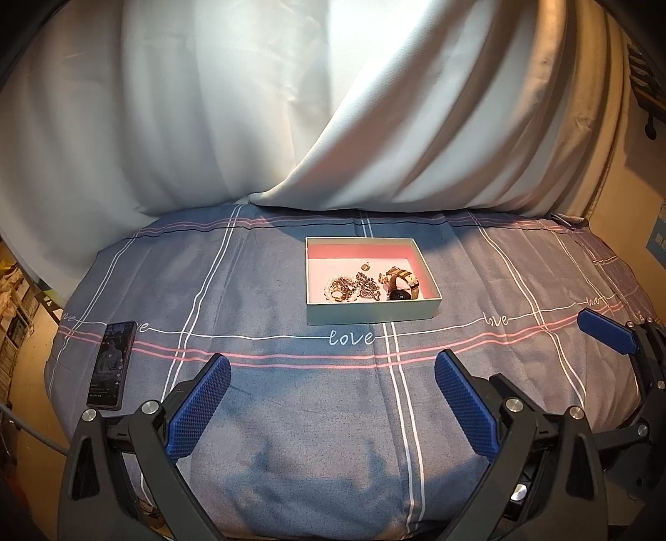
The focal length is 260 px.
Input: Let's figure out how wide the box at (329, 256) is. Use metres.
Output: The box at (329, 256) is roughly 0.214 metres across.
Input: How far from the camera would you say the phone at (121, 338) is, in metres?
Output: The range from the camera to the phone at (121, 338) is 0.306 metres.
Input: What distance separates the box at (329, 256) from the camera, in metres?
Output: The box at (329, 256) lies at roughly 0.471 metres from the camera.
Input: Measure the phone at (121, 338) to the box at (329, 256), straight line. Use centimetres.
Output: As the crow flies, the phone at (121, 338) to the box at (329, 256) is 40.6 centimetres.
